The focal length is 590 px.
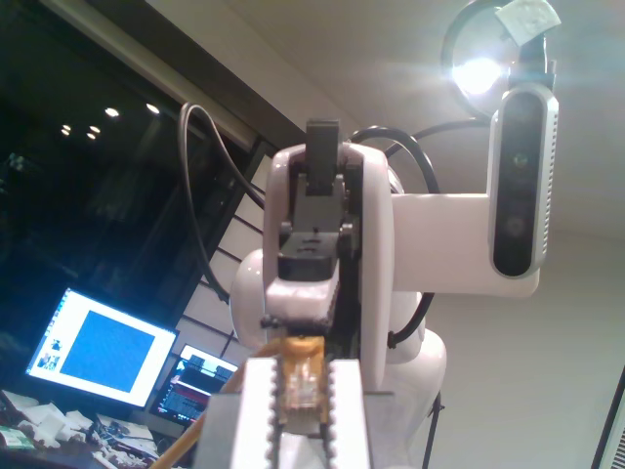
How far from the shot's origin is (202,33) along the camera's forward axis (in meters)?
2.387

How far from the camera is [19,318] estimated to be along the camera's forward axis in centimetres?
233.8

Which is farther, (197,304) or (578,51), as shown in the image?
(197,304)

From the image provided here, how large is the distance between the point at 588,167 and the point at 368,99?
978 mm

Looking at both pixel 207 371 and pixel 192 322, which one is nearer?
pixel 207 371

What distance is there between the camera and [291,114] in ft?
8.755

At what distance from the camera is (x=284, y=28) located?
7.818 feet

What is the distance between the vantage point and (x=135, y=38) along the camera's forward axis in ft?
8.230

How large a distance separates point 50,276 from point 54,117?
0.634 meters

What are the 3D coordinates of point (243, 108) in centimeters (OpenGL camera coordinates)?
(-31.5, 58.6, -268.9)

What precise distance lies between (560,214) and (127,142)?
2.067m

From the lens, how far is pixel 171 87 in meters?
2.594

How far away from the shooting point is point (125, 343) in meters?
2.110

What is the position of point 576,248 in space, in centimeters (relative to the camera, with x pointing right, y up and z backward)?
(131.6, -4.8, -300.4)

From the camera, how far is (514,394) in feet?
9.202

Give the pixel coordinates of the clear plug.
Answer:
(301, 382)

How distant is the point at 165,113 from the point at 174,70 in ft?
0.627

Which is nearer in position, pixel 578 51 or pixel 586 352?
pixel 578 51
